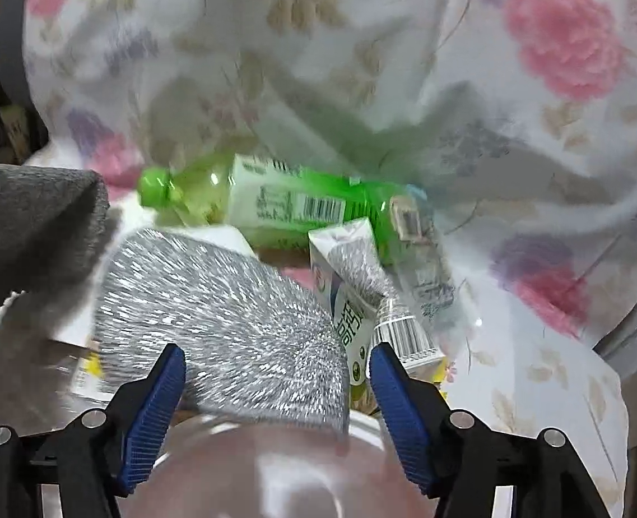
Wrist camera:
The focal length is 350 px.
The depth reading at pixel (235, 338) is 0.134 m.
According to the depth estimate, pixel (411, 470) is 0.074 m from the camera.
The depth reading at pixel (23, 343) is 0.165 m.
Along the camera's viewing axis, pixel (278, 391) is 0.120 m out.
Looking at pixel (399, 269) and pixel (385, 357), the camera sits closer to pixel (385, 357).
